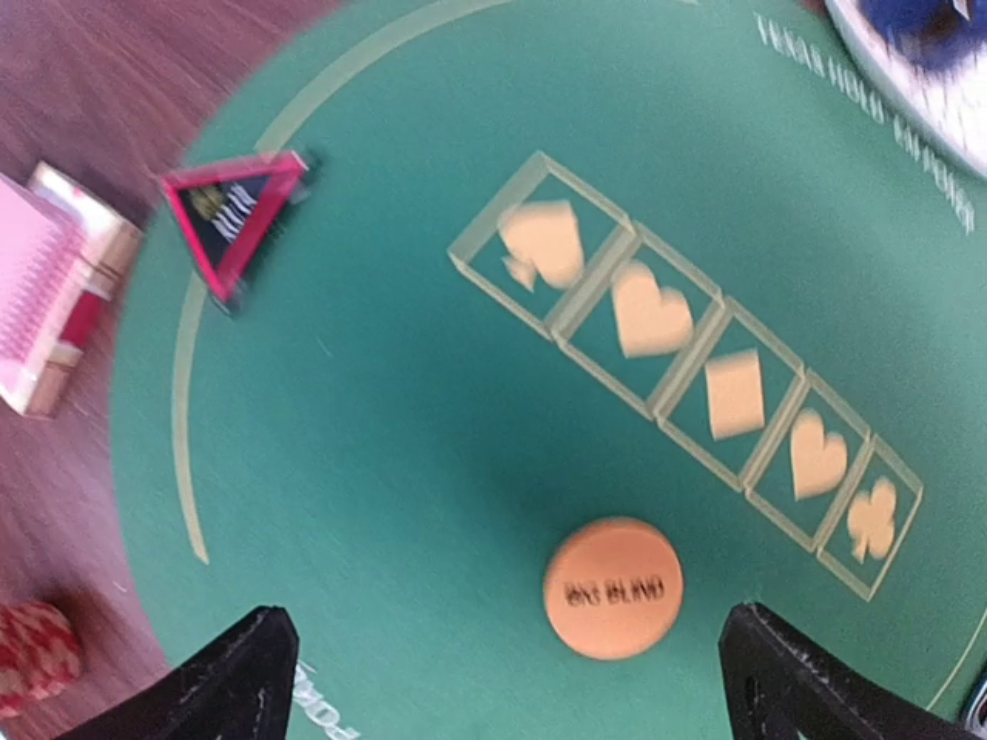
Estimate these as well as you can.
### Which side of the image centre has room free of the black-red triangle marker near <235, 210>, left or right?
right

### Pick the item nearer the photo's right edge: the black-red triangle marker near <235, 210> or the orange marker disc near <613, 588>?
the orange marker disc

